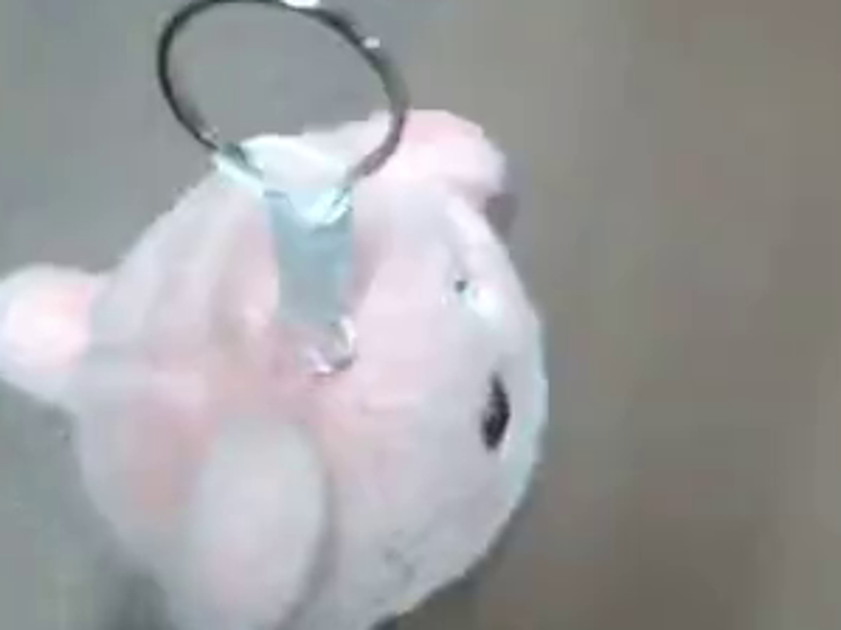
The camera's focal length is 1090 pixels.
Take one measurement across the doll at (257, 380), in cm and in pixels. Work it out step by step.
Actual size ≈ 8.7 cm
Opposite edges: (125, 561), (454, 115)
Apparent size = sqrt((454 - 125)^2 + (561 - 115)^2) = 554 px
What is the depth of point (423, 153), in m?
0.176
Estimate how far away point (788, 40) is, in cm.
24.4
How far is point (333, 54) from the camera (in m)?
0.224
